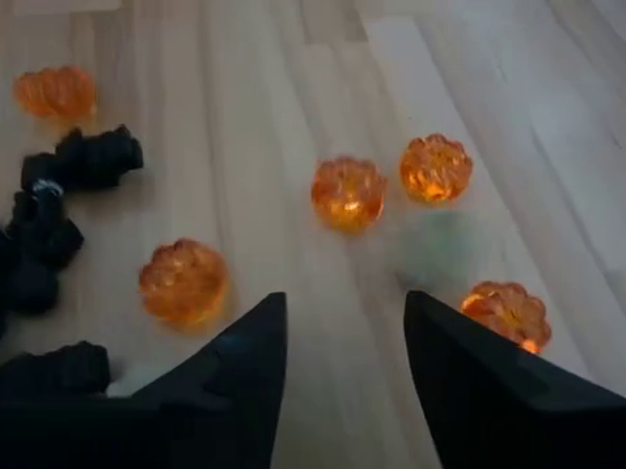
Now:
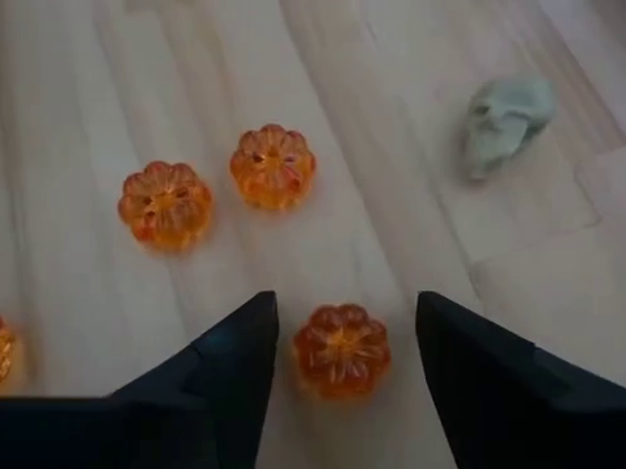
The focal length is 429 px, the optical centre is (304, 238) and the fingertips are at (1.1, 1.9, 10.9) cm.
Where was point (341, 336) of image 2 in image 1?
[507, 309]
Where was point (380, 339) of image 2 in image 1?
[540, 318]
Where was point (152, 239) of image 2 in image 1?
[337, 217]
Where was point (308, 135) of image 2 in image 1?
[465, 146]
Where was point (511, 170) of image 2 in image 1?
out of view
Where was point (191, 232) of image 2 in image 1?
[371, 214]
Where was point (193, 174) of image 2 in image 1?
[373, 168]
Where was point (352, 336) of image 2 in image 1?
[517, 311]
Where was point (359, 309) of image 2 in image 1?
[522, 289]
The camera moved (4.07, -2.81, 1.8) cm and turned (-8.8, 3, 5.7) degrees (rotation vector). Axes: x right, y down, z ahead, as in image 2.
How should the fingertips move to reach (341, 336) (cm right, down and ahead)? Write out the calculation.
Same point in image 1: (507, 309)
Lens distortion: small
Corrected for the turn = (507, 309) rotated by (8.8, -3, -5.7) degrees = (481, 223)
Shift in x = 481 - 341 = 140 px
Pixels from centre = 481 - 304 = 177 px
Depth = (focal length × move right - pixels from centre × move ahead) / shift = (429 × 4.07 - 177 × 1.8) / 140 = (1746.03 - 318.6) / 140 = 1427.43 / 140 = 10.2 cm
Right of the camera = (x - centre x) × depth / focal length = (341 - 304) × 10.2 / 429 = 0.9 cm
Down from the camera = (y - centre y) × depth / focal length = (336 - 238) × 10.2 / 429 = 2.3 cm
From the fingertips = (right, down, depth) - fingertips = (0.9, 2.3, 10.2) - (1.1, 1.9, 10.9) = (-0.2, 0.4, -0.7) cm
Between the fingers? yes
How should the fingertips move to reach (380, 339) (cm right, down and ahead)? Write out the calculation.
Same point in image 1: (540, 318)
Lens distortion: small
Corrected for the turn = (540, 318) rotated by (8.8, -3, -5.7) degrees = (512, 228)
Shift in x = 512 - 380 = 132 px
Pixels from centre = 512 - 304 = 208 px
Depth = (focal length × move right - pixels from centre × move ahead) / shift = (429 × 4.07 - 208 × 1.8) / 132 = (1746.03 - 374.4) / 132 = 1371.63 / 132 = 10.4 cm
Right of the camera = (x - centre x) × depth / focal length = (380 - 304) × 10.4 / 429 = 1.8 cm
Down from the camera = (y - centre y) × depth / focal length = (339 - 238) × 10.4 / 429 = 2.4 cm
From the fingertips = (right, down, depth) - fingertips = (1.8, 2.4, 10.4) - (1.1, 1.9, 10.9) = (0.7, 0.5, -0.5) cm
Between the fingers? yes
